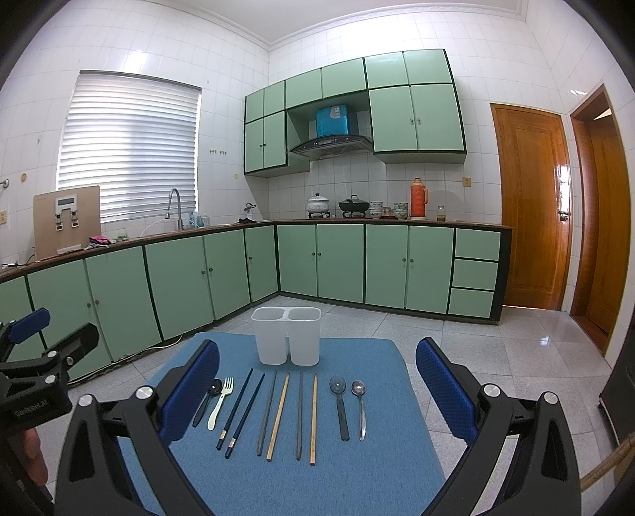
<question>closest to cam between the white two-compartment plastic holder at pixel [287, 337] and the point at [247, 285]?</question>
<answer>Between the white two-compartment plastic holder at pixel [287, 337] and the point at [247, 285], the one that comes first in depth is the white two-compartment plastic holder at pixel [287, 337].</answer>
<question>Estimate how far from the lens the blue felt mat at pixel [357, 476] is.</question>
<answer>The scene depth at the blue felt mat at pixel [357, 476] is 24 cm.</answer>
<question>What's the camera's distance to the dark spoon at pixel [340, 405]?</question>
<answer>From where the picture was taken, the dark spoon at pixel [340, 405] is about 40 cm away.</answer>
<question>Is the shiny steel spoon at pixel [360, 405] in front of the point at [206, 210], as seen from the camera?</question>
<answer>Yes</answer>
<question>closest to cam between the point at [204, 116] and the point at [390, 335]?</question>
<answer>Out of the point at [204, 116] and the point at [390, 335], closest to the camera is the point at [390, 335].</answer>
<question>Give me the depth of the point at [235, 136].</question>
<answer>In camera coordinates, the point at [235, 136] has a depth of 242 cm.</answer>
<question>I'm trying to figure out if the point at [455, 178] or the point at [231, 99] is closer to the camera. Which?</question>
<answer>Of the point at [455, 178] and the point at [231, 99], the camera is closer to the point at [455, 178].</answer>
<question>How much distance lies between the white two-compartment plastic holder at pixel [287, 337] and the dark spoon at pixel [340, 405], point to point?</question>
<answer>The estimated distance from the dark spoon at pixel [340, 405] to the white two-compartment plastic holder at pixel [287, 337] is 20 cm.</answer>
